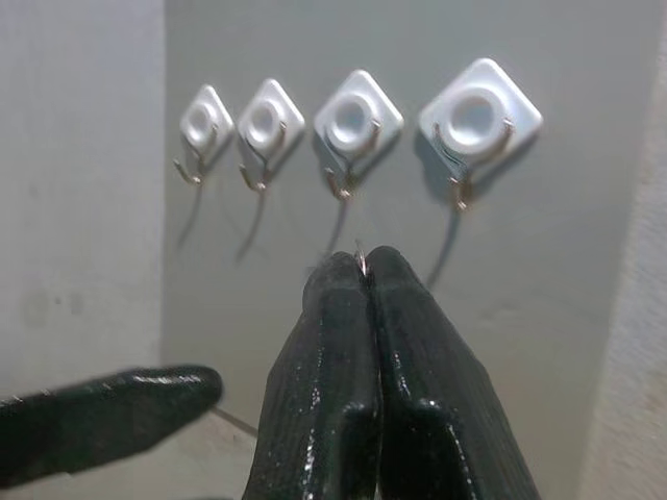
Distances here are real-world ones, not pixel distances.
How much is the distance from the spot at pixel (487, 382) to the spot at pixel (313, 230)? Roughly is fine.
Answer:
Around 7 inches.
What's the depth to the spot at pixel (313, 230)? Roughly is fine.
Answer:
Around 10 inches.
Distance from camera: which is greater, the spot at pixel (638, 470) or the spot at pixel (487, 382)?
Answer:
The spot at pixel (638, 470).
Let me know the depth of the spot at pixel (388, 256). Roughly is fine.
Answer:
Around 4 inches.
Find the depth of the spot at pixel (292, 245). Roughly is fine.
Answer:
Around 10 inches.
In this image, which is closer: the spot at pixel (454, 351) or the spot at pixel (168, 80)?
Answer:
The spot at pixel (454, 351).
